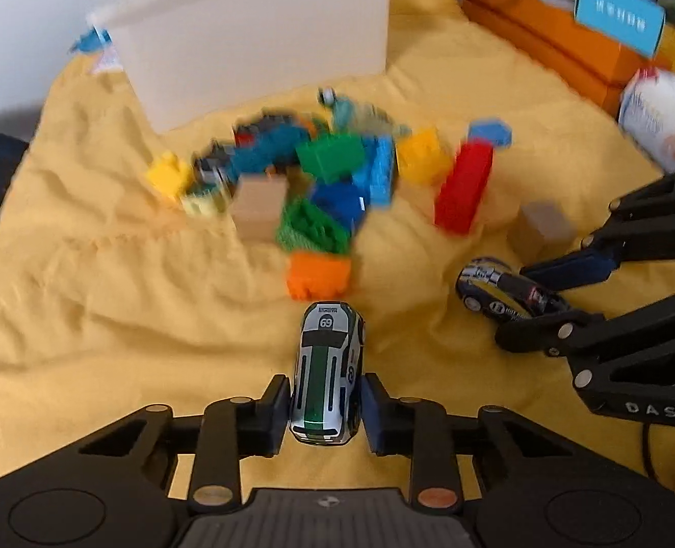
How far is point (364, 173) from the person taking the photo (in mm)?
224

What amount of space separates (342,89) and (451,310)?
231mm

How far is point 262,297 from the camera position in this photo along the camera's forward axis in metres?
0.192

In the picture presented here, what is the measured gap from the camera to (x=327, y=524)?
0.052 metres

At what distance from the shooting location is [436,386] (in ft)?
0.537

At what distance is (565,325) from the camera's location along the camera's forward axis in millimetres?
132

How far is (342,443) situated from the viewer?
0.123 meters

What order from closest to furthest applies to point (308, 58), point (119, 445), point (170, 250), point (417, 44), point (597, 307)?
1. point (119, 445)
2. point (597, 307)
3. point (170, 250)
4. point (308, 58)
5. point (417, 44)

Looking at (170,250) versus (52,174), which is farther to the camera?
(52,174)

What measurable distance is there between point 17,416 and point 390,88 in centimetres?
37.3

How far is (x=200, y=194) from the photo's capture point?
0.729 ft

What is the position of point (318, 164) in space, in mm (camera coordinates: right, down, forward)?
(-11, -65, 217)

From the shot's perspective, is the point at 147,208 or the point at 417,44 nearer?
the point at 147,208

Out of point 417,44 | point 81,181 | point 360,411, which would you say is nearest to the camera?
point 360,411

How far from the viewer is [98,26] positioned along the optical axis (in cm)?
18.8

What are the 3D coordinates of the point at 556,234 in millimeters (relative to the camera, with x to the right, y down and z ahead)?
(119, -23, 181)

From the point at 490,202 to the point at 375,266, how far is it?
0.298ft

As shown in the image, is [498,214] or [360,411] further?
[498,214]

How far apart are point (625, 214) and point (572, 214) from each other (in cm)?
8.5

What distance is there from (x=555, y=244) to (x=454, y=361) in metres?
0.087

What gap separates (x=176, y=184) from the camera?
0.682 feet

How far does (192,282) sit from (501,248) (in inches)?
6.94

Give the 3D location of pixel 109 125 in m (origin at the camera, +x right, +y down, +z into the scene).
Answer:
(-0.218, -0.149, 0.300)
